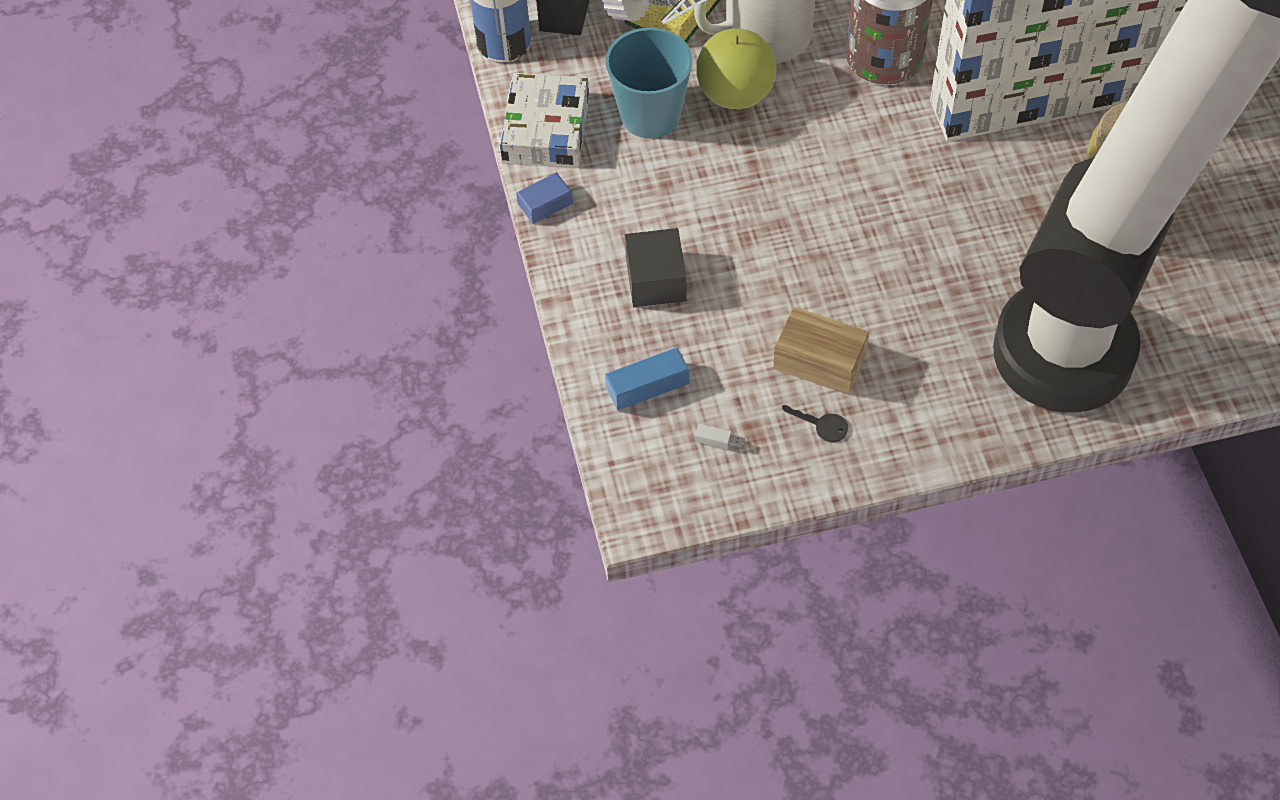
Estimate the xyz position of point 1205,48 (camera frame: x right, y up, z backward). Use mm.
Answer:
(369, 229, -1234)

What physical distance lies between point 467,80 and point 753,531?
58.96 inches

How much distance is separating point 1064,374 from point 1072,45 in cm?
31.1

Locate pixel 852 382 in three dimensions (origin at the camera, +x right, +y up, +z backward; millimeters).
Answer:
(181, 15, -1612)

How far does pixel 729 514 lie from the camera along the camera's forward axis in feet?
5.113

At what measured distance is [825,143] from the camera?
1760mm

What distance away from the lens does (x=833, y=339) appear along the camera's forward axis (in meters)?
1.603

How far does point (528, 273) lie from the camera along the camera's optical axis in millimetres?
1693

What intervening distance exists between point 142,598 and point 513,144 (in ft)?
3.293

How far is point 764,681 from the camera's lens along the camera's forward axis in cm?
235.3

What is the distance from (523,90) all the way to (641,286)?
0.826 ft

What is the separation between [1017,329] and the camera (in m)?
1.605

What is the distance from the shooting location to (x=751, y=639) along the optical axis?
238.3 centimetres

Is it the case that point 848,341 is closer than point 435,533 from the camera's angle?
Yes

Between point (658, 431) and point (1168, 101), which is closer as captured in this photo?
point (1168, 101)

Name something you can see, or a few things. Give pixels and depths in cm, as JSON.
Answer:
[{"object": "key", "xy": [823, 424], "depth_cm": 159.8}, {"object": "cup", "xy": [649, 71], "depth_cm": 177.3}]

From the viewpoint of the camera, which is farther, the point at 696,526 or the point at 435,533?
the point at 435,533

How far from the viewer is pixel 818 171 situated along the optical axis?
1.743m
